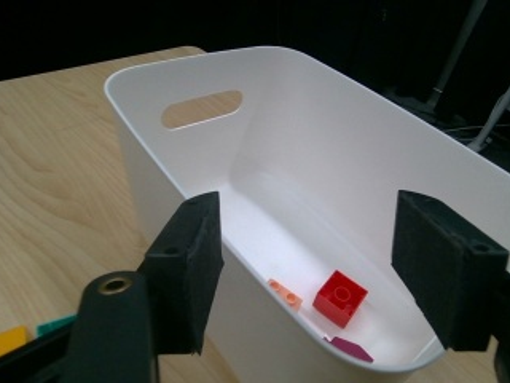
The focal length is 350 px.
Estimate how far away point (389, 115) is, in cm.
26.9
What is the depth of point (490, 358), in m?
0.285
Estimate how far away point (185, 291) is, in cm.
6.8
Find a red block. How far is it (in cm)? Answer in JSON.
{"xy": [341, 296], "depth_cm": 28.6}
